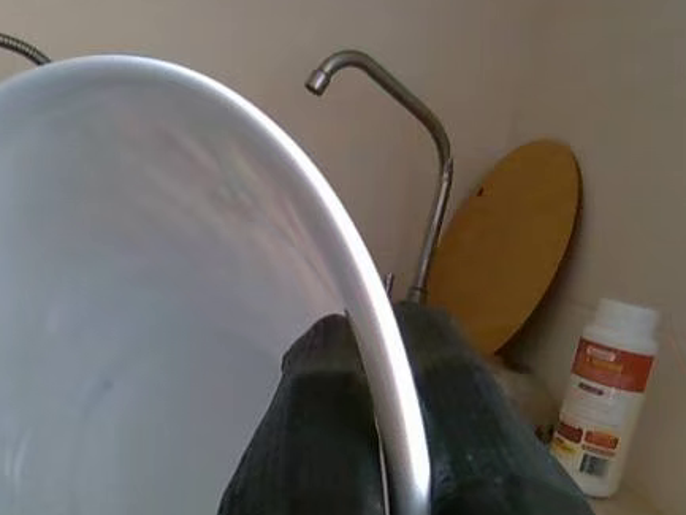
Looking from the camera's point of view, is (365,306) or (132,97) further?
(132,97)

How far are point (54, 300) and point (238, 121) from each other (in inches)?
2.76

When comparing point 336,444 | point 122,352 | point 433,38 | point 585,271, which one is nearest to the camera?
point 336,444

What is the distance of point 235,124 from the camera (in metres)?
0.088

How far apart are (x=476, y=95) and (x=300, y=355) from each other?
2.921 ft

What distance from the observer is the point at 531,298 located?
2.209 feet

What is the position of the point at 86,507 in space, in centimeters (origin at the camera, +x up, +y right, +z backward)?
(-5.3, -5.4, -13.1)

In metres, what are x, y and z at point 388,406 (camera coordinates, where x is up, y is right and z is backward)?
(-0.015, 0.004, -0.062)

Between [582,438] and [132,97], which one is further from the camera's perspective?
[582,438]

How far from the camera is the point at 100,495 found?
13.1cm

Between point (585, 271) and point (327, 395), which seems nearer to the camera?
point (327, 395)

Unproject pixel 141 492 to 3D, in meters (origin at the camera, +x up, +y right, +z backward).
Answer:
(-0.049, -0.042, -0.131)

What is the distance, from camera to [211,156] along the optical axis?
0.351 ft

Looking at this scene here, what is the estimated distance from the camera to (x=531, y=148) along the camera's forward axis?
794 millimetres

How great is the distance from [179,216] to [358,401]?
6.7 centimetres

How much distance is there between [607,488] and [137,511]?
40.0 cm

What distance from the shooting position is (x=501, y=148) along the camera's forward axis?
919 mm

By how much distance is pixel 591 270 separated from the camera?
62.3 cm

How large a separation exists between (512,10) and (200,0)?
42.4 cm

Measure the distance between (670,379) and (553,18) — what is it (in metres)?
0.548

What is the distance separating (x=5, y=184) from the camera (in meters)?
0.121

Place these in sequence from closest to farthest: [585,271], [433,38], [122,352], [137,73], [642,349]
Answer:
[137,73], [122,352], [642,349], [585,271], [433,38]

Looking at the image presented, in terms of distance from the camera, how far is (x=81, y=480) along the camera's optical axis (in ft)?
0.432
